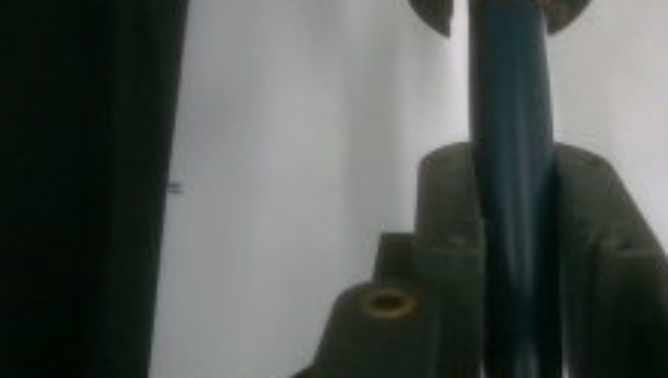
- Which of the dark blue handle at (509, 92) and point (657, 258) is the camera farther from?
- the dark blue handle at (509, 92)
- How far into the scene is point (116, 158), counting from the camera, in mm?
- roughly 229mm
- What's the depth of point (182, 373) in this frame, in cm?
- roughly 15.9cm
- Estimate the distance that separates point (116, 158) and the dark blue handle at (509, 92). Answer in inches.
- roughly 6.7in
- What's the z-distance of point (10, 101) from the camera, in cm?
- roughly 22.1cm
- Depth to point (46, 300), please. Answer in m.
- roughly 0.200m
